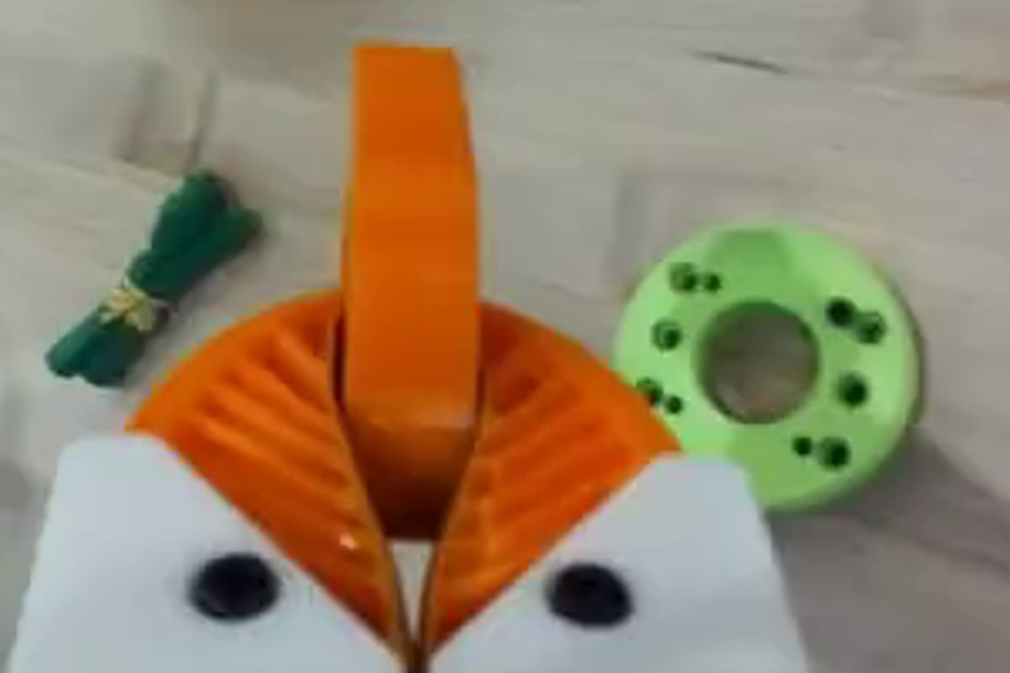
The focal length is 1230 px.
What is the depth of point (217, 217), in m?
0.48
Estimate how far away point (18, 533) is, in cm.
51.5
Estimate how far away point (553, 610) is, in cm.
12.0
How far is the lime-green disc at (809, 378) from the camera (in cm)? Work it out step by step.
Actual size ≈ 8.8 cm
Edge pixels: (654, 269), (899, 442)
Apparent size = √((899 − 654)² + (442 − 269)²) = 300 px
Depth = focal length × actual size / apparent size = 1230 × 8.8 / 300 = 36.1 cm
